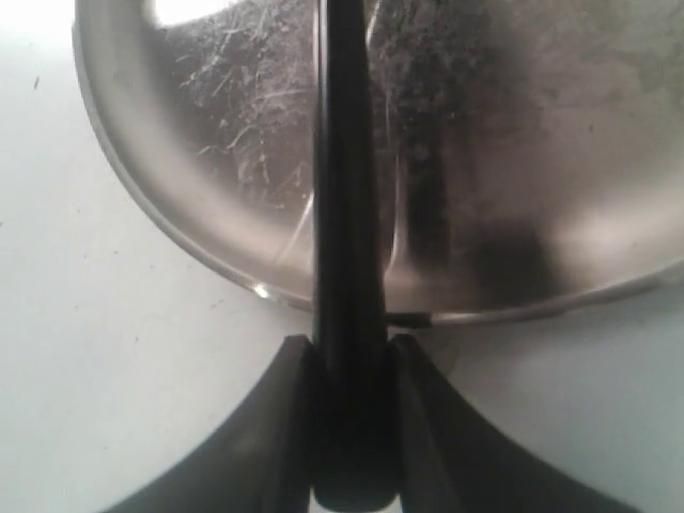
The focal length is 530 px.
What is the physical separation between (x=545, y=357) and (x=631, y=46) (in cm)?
7.3

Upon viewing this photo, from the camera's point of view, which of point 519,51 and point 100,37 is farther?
point 100,37

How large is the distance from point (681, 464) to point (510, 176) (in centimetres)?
6.9

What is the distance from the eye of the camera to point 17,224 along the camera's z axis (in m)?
0.205

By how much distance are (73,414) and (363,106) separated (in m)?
0.140

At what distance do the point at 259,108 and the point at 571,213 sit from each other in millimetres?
91

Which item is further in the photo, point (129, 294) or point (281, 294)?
point (129, 294)

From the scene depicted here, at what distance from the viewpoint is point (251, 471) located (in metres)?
0.065

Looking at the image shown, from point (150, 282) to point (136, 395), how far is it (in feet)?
0.116

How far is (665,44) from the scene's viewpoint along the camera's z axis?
0.117 metres

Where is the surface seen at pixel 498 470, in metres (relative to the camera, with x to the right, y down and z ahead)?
(0.019, 0.028, 0.064)

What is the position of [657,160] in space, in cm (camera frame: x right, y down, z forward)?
(6.8, -1.6, 11.4)

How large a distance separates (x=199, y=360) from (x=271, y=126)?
73 mm

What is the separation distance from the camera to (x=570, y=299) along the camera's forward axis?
113 millimetres

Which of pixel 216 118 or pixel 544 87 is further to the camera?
pixel 216 118

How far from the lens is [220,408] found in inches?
5.97

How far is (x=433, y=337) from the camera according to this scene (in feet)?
0.426

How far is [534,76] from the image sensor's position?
128 mm

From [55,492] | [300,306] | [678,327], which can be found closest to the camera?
[678,327]

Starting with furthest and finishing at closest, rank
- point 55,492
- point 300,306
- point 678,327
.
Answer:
point 55,492 → point 300,306 → point 678,327

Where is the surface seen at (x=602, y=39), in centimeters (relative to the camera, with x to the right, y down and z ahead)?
(6.1, -4.5, 12.3)

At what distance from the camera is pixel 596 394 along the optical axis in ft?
0.376

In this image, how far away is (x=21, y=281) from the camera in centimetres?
19.9
